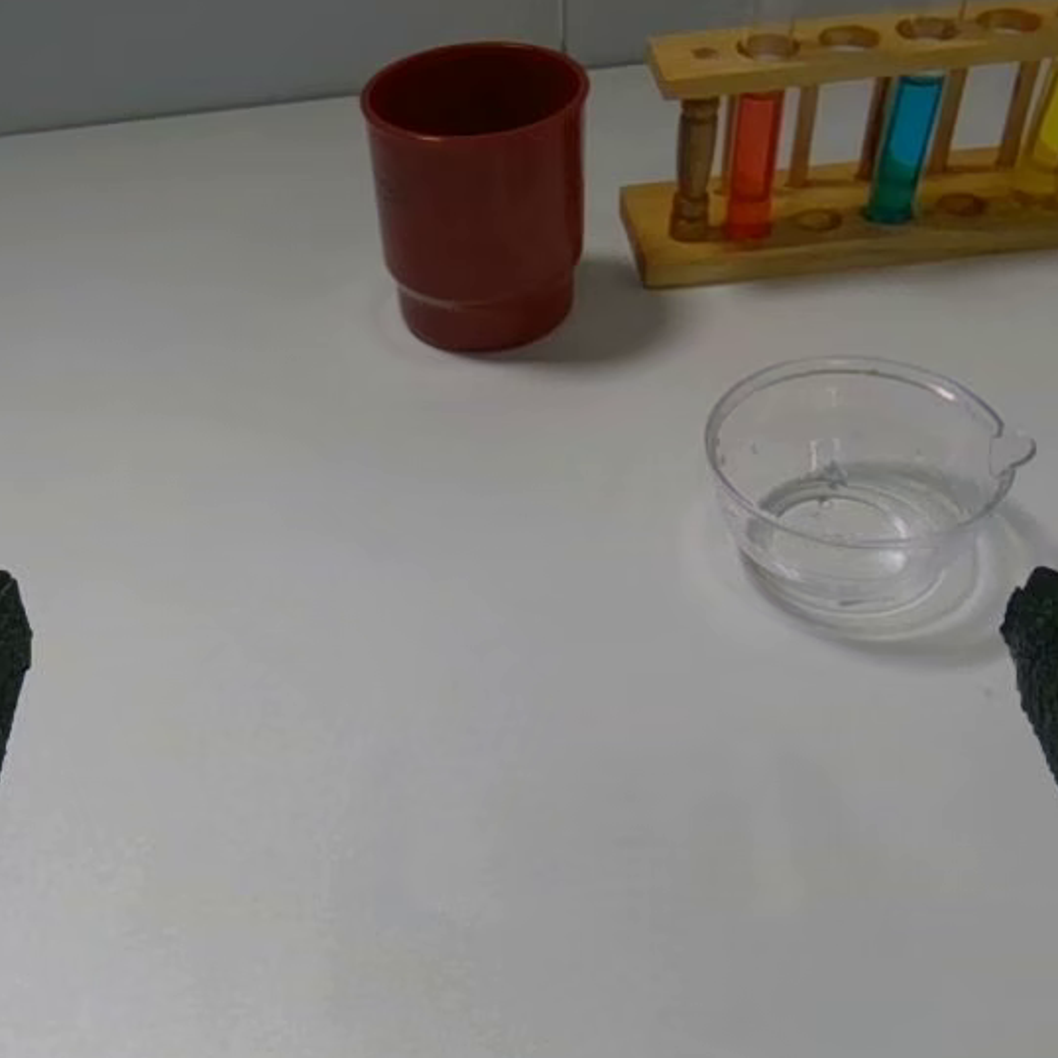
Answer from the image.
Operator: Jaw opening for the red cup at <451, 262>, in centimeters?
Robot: About 7.3 cm.
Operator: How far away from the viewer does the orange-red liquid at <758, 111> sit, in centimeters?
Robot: About 46.9 cm.
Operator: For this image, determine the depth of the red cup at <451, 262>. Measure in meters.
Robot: About 0.463 m.
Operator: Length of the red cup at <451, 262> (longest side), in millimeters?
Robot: About 112 mm.
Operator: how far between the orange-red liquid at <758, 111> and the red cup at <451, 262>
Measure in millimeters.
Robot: About 128 mm.
